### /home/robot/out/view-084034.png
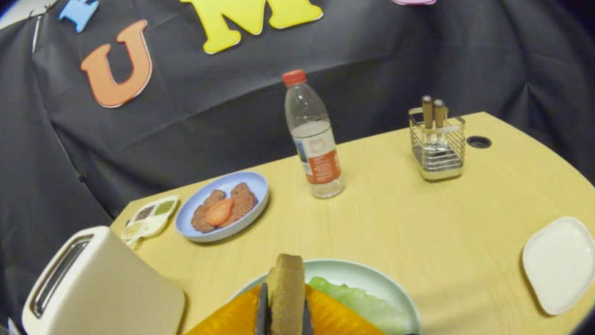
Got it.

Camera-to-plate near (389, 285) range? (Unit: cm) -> It's 19.6 cm away.
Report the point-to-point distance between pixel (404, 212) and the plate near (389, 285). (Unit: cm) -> Best guess: 15.2 cm.
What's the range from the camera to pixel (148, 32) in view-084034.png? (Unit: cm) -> It's about 53.7 cm away.
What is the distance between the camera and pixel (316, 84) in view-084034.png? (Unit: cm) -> The camera is 64.0 cm from pixel (316, 84) in view-084034.png.
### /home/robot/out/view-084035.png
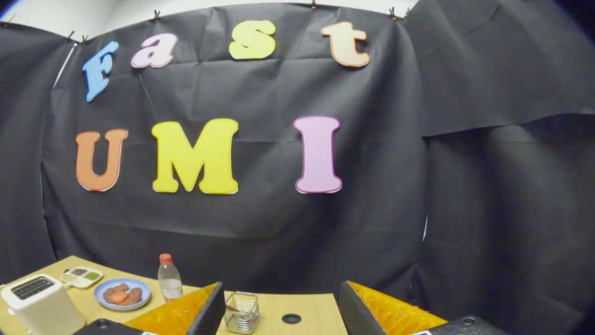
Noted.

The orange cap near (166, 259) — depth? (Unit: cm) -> Around 49.0 cm.
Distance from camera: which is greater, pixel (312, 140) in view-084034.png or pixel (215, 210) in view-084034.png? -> The more distant is pixel (215, 210) in view-084034.png.
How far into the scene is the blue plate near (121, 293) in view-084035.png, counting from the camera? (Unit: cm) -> Maybe 49.4 cm.
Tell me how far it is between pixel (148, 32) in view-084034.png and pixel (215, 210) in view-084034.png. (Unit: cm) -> Roughly 71.7 cm.
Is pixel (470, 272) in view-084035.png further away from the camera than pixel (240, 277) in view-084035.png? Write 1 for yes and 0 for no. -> 0
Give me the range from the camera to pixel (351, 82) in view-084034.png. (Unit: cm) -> The camera is 63.5 cm from pixel (351, 82) in view-084034.png.
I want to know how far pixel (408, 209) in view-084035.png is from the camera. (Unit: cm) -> 80.3 cm or so.
